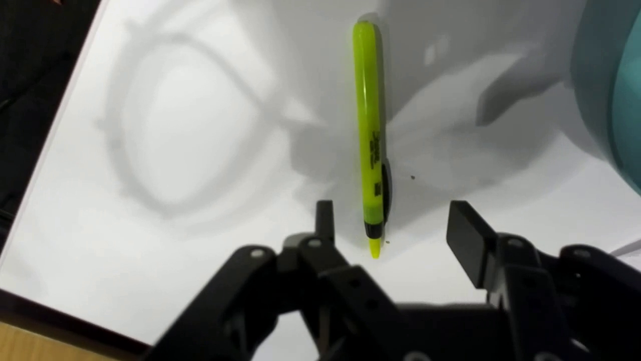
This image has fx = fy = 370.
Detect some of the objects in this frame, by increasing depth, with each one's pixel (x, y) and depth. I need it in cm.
teal bowl: [606, 67], 14.5 cm
yellow highlighter: [365, 52], 18.1 cm

